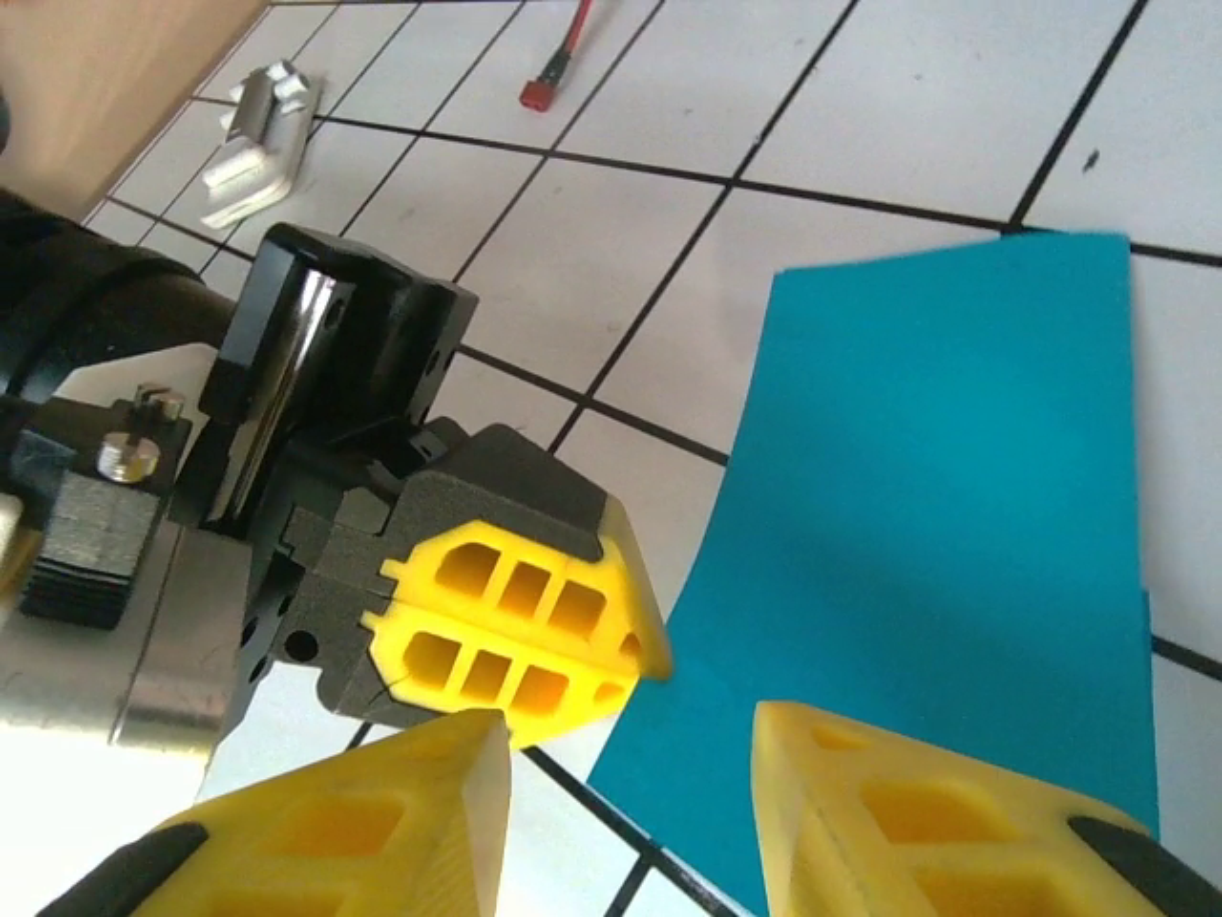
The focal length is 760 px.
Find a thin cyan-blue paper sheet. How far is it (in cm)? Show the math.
Location: (919, 572)
Edges: (686, 586), (1136, 561)
Size in pixels = sqrt((1136 - 686)^2 + (586 - 561)^2) = 451 px
Physical size: about 10.8 cm
Depth = focal length * physical size / size in pixels = 760 * 10.8 / 451 = 18.2 cm
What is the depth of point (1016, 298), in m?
0.209
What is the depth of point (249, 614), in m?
0.133
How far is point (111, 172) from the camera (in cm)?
59.0
